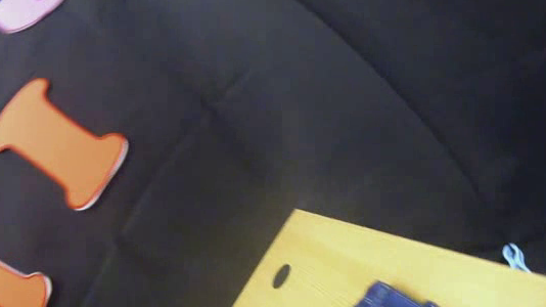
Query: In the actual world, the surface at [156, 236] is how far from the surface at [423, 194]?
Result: 21.4 inches
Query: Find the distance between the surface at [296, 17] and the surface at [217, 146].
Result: 12.3 inches
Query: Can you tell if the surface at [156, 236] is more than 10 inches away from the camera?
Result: Yep
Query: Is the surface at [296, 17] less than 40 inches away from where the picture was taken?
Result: Yep
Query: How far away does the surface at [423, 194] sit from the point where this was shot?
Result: 24.0 inches
